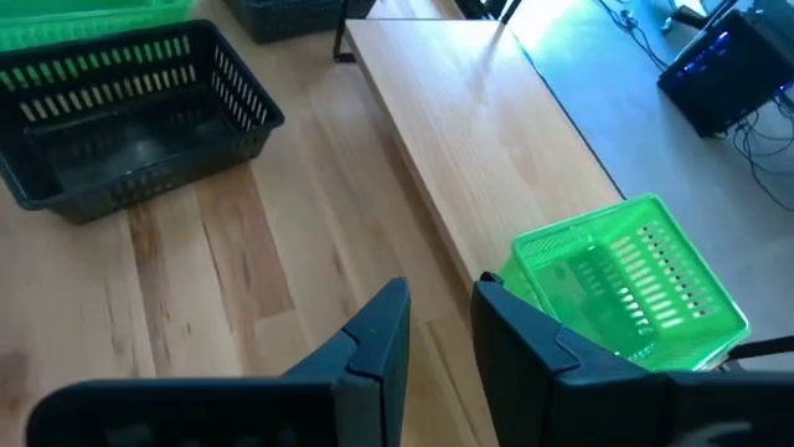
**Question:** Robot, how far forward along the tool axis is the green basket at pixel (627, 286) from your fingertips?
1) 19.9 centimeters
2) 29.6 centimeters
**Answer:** 1)

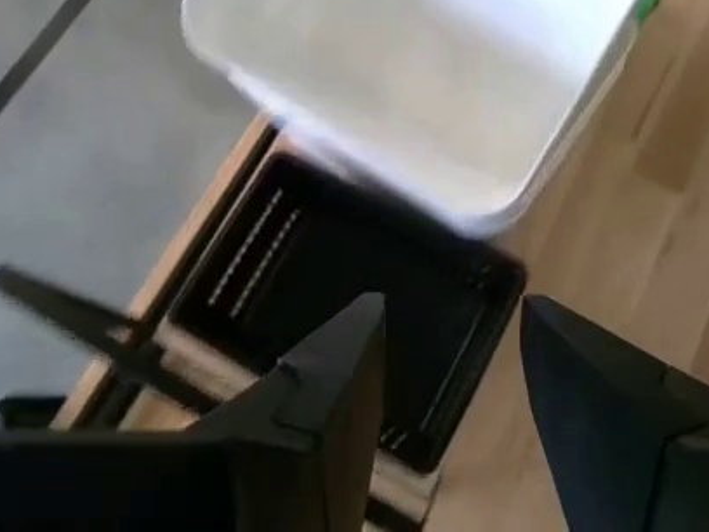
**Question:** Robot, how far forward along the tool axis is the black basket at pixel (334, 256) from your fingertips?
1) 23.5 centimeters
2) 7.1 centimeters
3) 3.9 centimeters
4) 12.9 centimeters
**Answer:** 1)

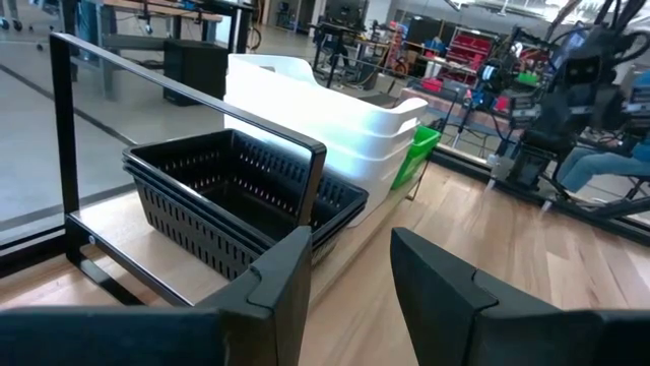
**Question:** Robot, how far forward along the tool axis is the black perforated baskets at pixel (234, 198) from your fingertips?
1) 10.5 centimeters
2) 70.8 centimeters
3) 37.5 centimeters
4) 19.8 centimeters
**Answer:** 4)

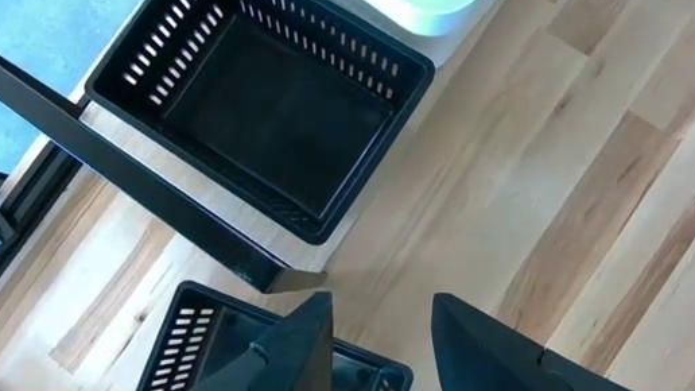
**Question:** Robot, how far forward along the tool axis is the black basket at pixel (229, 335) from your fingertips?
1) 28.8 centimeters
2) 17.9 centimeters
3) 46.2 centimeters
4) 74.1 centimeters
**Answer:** 2)

